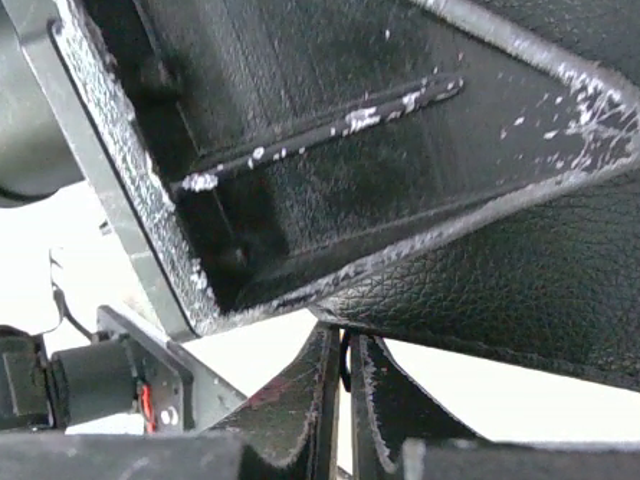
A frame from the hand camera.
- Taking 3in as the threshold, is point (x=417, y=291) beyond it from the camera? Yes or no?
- Yes
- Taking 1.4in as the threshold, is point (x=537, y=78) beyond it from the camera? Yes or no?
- Yes
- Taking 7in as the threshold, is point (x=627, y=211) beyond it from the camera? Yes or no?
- No
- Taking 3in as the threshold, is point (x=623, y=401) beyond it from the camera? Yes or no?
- Yes
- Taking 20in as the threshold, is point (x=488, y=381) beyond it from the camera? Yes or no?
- No
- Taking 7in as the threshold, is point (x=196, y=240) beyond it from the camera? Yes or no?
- No
